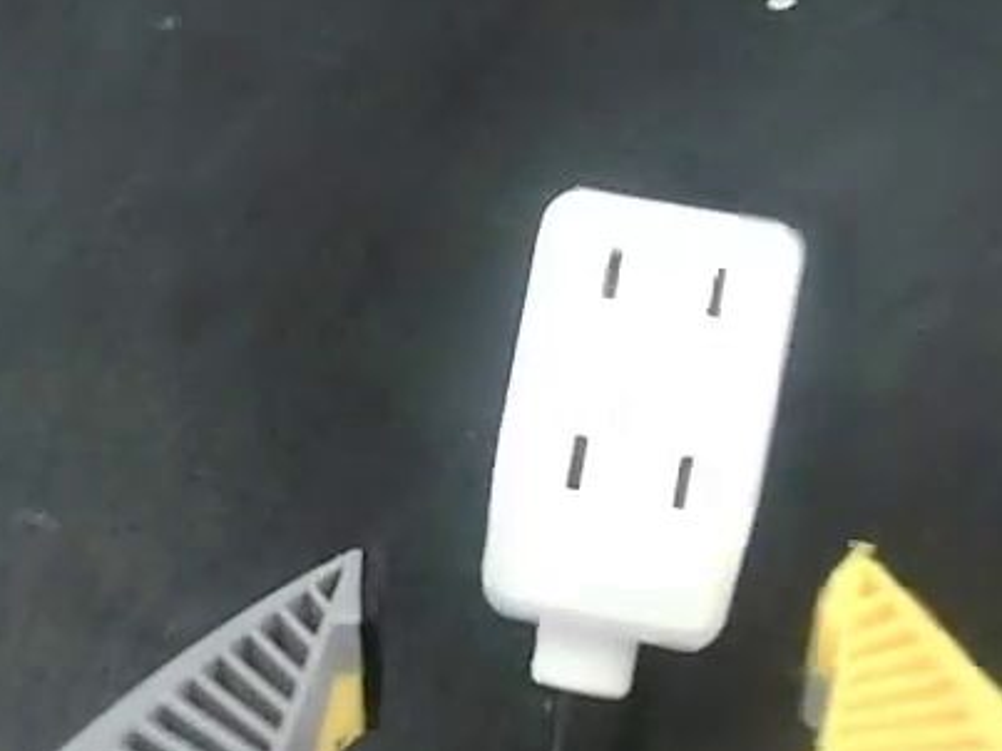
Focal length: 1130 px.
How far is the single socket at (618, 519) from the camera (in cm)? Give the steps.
True size ≈ 5.4 cm
Endpoints: (586, 694), (678, 205)
Apparent size = √((678 - 586)² + (694 - 205)²) = 498 px
Distance from the camera = focal length × true size / apparent size = 1130 × 5.4 / 498 = 12.3 cm
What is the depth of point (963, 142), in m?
0.142
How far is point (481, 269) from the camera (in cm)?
14.9
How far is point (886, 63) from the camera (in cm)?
14.4
